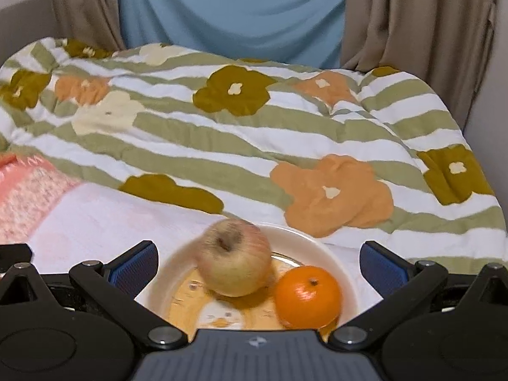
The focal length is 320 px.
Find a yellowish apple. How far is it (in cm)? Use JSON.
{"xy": [234, 251], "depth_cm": 26.6}
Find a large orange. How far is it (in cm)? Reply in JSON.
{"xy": [307, 295], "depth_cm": 24.9}
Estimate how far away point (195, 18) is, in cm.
139.9
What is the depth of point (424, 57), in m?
1.053
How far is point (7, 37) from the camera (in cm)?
100.7
